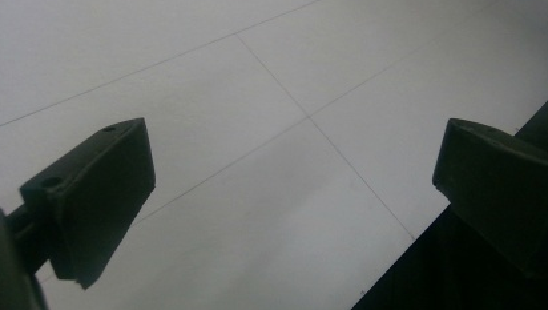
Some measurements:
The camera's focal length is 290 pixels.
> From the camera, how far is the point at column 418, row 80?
24.5cm
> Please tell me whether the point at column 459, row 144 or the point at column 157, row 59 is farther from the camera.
the point at column 157, row 59
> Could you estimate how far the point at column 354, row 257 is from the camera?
17.0cm
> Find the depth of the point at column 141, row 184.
8.3cm
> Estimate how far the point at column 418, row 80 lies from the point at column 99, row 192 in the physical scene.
25.4cm
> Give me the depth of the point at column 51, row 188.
5.4cm
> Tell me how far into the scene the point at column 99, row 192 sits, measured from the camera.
6.4cm
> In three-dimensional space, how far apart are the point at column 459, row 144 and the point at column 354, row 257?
11.0cm
